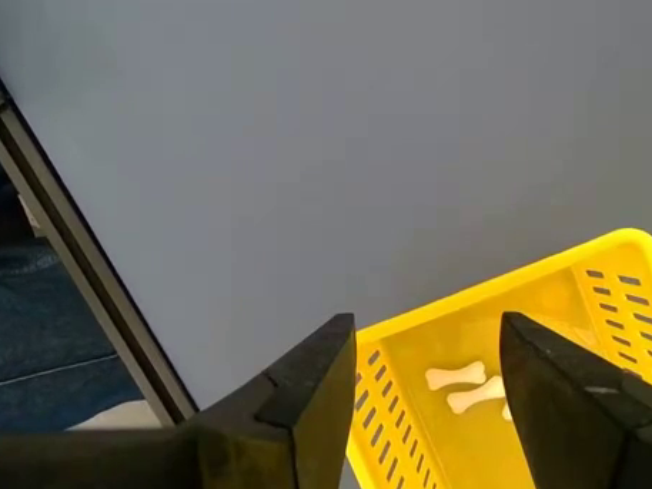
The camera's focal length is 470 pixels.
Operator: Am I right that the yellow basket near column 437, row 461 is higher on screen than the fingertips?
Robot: No.
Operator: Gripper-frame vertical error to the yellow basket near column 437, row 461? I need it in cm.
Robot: It's 10.6 cm down in the gripper's frame.
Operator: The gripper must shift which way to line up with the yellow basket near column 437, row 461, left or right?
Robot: Going by the photo, right.
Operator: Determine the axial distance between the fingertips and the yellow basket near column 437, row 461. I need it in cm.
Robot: About 6.9 cm, forward only.
